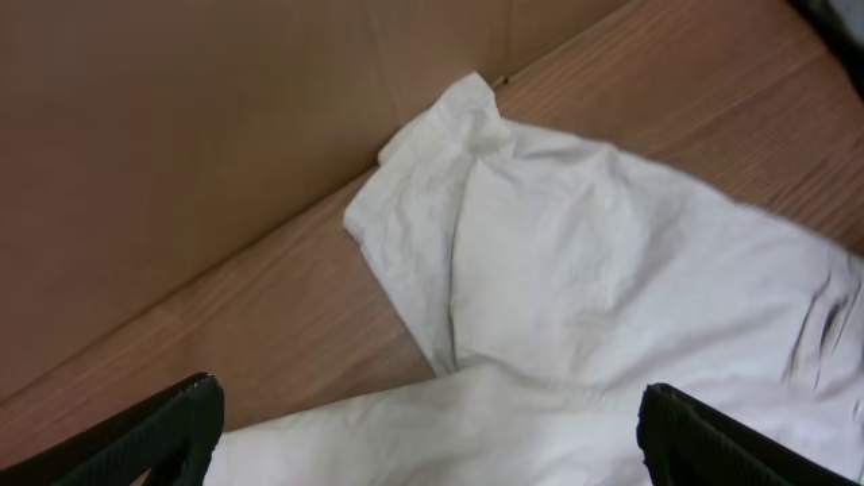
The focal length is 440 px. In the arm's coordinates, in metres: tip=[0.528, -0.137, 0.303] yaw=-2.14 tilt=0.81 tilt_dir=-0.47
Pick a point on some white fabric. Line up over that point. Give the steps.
White fabric: pixel (586, 282)
Going straight down, the gripper lands at: (465, 403)
Offset right in the image ≈ 0.114 m
Offset up in the image ≈ 0.107 m
Image right, in the arm's axes = (cos(yaw), sin(yaw)) = (cos(-2.14), sin(-2.14)) = (-0.539, -0.842)
Image up, in the arm's axes = (-sin(yaw), cos(yaw)) = (0.842, -0.539)
Move = offset right × image right + offset up × image up = 0.114 × (-0.539, -0.842) + 0.107 × (0.842, -0.539) = (0.029, -0.154) m
Target = tip + move = (0.528, -0.137) + (0.029, -0.154) = (0.557, -0.291) m
Length of the move = √(0.029² + (-0.154)²) = 0.157 m
Lined up already (within 0.02 m)? 0.157 ≥ 0.02, so no
